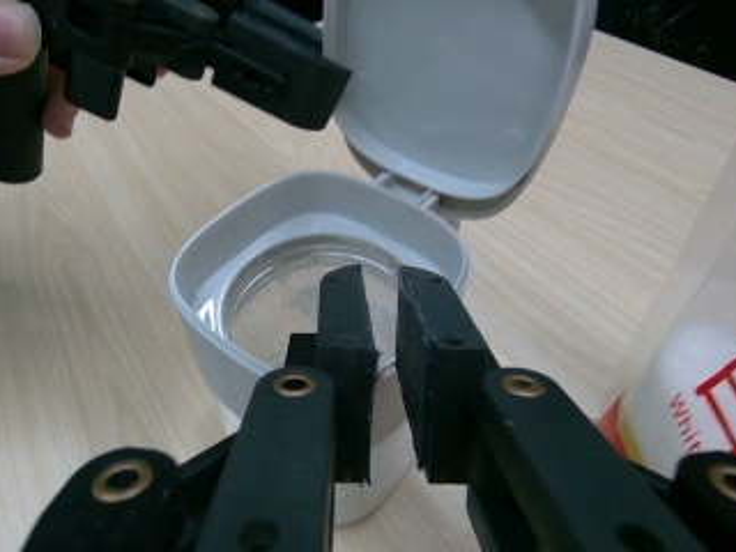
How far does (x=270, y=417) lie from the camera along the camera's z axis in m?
0.063

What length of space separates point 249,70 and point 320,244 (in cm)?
6.0

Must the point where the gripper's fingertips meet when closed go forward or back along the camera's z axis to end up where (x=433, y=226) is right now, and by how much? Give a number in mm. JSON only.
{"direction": "forward", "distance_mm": 39}

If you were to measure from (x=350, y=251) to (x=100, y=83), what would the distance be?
0.098m

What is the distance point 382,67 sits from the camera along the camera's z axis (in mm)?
153

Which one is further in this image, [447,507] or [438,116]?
[447,507]

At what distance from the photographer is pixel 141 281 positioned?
268mm

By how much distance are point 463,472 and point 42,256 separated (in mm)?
287

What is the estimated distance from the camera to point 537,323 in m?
0.258

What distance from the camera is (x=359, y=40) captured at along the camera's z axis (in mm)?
151

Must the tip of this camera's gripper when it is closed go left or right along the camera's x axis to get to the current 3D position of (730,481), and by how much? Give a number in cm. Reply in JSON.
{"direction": "right", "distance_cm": 3.9}

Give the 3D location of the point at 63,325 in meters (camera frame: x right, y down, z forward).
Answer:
(-0.156, 0.025, 0.246)

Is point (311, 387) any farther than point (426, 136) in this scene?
No

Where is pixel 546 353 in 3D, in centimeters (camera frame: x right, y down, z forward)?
(8.5, 3.7, 24.6)

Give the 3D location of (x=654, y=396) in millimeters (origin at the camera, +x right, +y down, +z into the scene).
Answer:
(76, 32, 138)

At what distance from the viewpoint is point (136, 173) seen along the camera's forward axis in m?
0.333

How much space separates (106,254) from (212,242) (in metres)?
0.169

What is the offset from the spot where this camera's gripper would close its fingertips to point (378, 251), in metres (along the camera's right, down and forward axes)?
(0.001, -0.014, 0.056)

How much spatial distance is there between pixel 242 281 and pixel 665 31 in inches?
77.00

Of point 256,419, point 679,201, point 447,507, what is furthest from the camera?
point 679,201

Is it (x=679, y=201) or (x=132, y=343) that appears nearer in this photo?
(x=132, y=343)

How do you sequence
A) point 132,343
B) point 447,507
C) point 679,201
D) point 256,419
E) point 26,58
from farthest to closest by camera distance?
1. point 679,201
2. point 132,343
3. point 447,507
4. point 26,58
5. point 256,419

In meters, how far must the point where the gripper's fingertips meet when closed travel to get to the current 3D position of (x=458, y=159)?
0.065

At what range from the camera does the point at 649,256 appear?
0.294 m

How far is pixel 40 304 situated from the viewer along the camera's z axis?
0.255 m

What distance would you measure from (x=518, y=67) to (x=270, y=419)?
0.112m

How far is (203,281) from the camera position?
148mm
